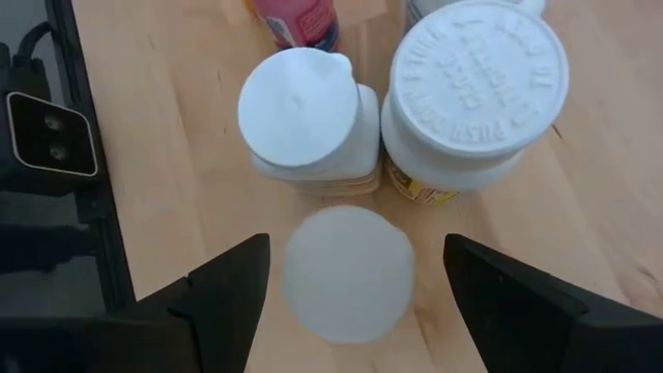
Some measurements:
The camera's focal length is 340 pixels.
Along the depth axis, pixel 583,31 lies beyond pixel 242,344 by 0.089 m.
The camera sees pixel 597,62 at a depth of 0.169 m.
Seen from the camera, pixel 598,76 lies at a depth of 0.168 m.
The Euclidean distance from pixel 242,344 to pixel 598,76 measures 0.203 m.
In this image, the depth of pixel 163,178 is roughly 0.205 m.
